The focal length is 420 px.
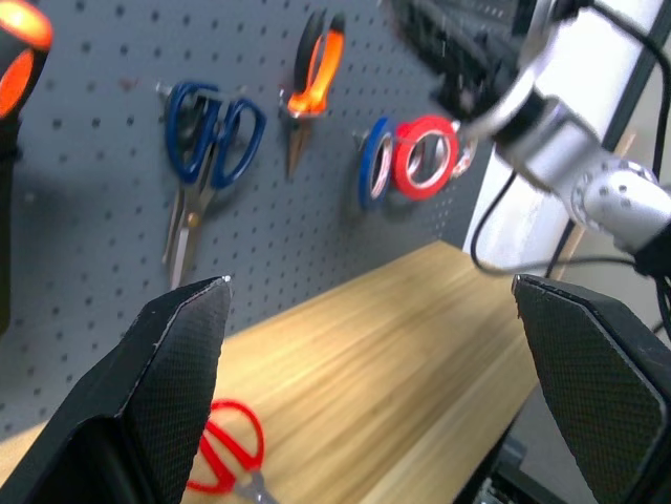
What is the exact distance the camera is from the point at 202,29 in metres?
0.306

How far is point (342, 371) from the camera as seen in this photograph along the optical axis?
0.462 metres

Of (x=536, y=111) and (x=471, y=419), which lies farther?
(x=471, y=419)

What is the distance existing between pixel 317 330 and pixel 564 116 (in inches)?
13.72

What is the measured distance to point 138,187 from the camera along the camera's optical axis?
12.72 inches

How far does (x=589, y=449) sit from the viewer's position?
73 millimetres

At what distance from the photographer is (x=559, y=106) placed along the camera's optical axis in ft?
0.981

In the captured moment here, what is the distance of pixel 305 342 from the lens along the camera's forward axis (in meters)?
0.495

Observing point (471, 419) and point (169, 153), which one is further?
point (471, 419)

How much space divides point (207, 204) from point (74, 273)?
0.114 metres

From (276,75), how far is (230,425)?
0.322m

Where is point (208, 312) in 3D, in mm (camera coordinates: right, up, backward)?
(-28, -12, -90)

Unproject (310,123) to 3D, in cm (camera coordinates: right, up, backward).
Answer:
(-2.5, 13.5, -42.1)

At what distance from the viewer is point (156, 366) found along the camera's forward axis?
0.066 metres

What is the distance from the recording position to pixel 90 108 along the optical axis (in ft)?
0.903

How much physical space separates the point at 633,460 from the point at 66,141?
32.6cm

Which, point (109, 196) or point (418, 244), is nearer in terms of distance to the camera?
point (109, 196)

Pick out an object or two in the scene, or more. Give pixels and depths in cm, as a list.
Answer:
- blue roll (372,169): 49.7 cm
